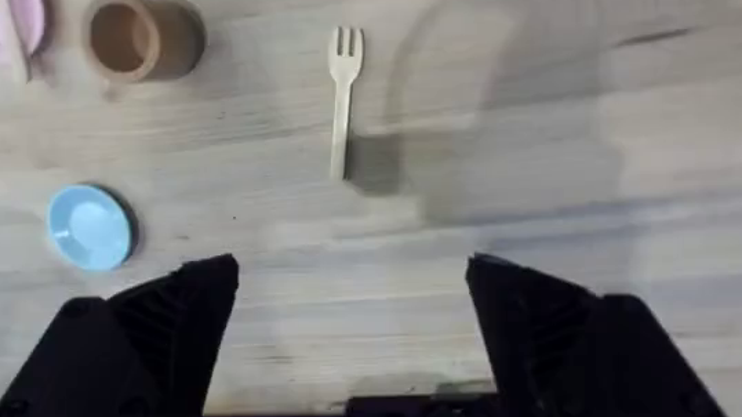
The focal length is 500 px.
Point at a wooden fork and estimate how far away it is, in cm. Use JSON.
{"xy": [342, 93], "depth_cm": 37.7}
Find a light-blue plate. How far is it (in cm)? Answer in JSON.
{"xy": [93, 227], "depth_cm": 44.9}
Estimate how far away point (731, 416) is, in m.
0.412
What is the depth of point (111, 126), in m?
0.421
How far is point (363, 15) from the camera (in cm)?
36.3
